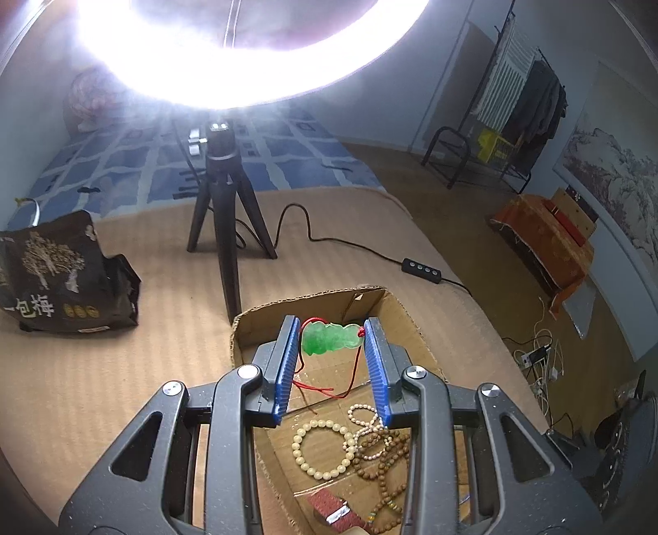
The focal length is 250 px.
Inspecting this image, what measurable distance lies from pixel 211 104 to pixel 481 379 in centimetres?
43.1

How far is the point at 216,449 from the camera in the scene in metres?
0.042

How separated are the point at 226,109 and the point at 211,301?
20.8cm

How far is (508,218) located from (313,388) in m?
1.598

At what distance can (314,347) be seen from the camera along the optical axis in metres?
0.113

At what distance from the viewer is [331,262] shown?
36.4 centimetres

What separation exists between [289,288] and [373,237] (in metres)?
0.184

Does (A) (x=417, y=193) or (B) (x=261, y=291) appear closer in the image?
(B) (x=261, y=291)

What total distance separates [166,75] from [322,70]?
0.369 ft

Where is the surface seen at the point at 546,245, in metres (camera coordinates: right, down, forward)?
(1.255, -0.081, 1.072)

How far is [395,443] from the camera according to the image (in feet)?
0.639

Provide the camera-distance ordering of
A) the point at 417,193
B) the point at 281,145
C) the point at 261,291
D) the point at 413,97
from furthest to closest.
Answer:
1. the point at 413,97
2. the point at 417,193
3. the point at 281,145
4. the point at 261,291

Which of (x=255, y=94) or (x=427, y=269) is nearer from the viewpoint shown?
(x=255, y=94)

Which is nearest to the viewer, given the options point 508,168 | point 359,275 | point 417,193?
point 359,275

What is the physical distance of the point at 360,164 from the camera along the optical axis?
65.7cm

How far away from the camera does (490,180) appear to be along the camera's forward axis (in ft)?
7.022

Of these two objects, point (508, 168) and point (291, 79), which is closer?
point (291, 79)

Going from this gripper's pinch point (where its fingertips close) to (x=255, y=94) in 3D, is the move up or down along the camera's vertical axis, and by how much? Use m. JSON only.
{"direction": "up", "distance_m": 0.153}

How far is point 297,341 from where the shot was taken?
0.105 metres

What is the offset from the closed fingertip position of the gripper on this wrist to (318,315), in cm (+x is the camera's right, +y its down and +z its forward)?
(-1.2, 2.2, 12.5)

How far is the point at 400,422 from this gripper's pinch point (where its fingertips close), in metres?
0.073

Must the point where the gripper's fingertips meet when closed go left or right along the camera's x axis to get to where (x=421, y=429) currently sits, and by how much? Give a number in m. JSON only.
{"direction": "right", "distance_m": 0.023}

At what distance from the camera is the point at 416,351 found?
23.8 centimetres

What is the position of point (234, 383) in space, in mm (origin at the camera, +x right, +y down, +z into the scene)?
(-30, 39, 69)

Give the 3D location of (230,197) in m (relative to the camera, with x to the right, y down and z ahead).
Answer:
(-0.087, -0.054, 0.204)

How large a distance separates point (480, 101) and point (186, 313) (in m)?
1.902

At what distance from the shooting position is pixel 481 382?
10.92 inches
